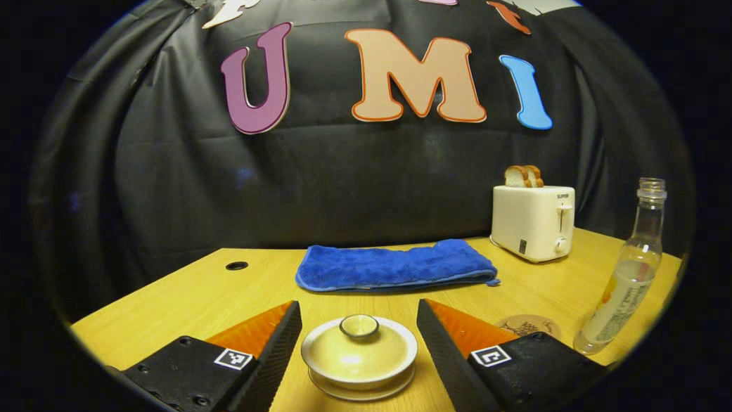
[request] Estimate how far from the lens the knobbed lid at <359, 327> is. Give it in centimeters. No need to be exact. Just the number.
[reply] 13
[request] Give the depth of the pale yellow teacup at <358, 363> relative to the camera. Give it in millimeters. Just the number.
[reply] 112
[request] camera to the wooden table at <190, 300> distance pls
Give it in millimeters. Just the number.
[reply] 251
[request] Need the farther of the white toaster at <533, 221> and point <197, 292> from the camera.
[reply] white toaster at <533, 221>
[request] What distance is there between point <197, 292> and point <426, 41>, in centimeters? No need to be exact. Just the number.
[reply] 83
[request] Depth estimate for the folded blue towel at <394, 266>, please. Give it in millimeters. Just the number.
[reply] 334
